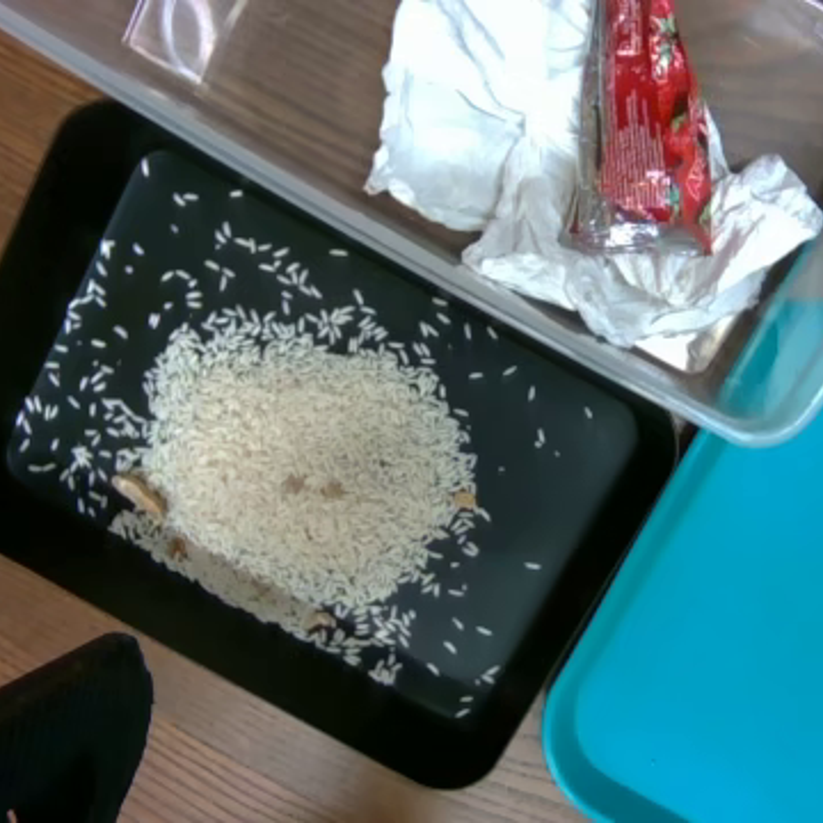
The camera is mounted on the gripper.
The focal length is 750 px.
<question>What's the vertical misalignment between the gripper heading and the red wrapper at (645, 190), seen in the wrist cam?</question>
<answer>Go 2.8 cm up.</answer>
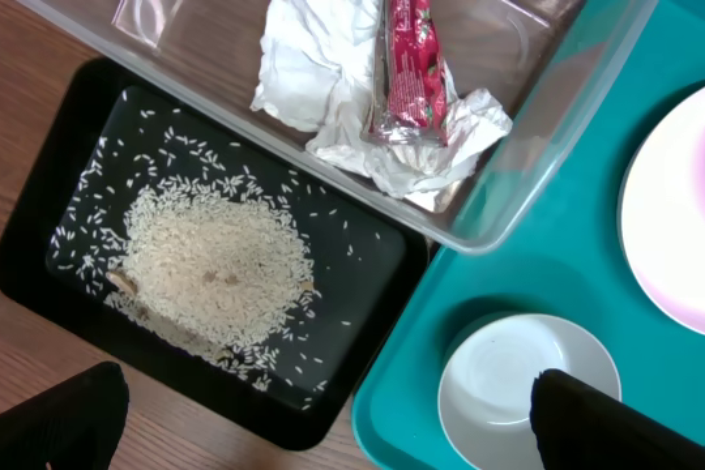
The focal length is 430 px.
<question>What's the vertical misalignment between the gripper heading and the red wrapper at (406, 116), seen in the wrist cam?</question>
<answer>Go 2.4 cm up.</answer>
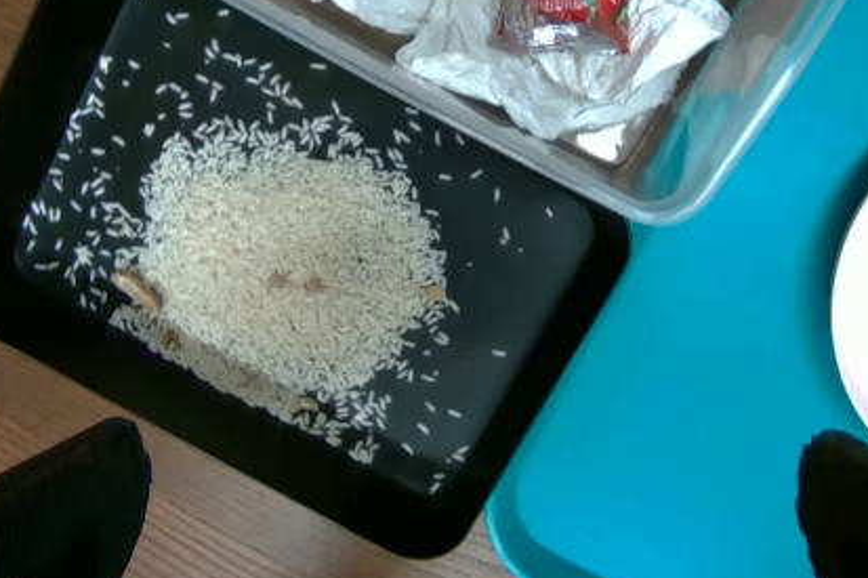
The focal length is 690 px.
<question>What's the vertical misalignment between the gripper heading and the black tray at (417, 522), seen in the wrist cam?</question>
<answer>Go 20.3 cm down.</answer>
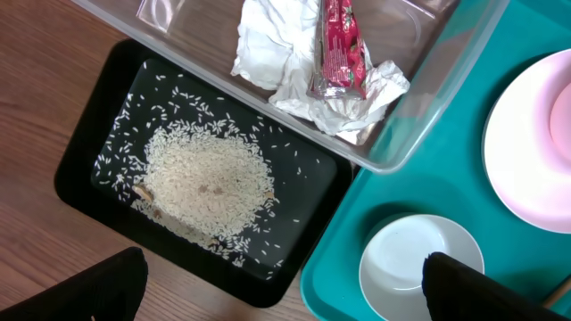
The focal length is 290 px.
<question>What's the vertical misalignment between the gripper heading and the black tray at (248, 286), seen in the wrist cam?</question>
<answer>Go 20.3 cm down.</answer>
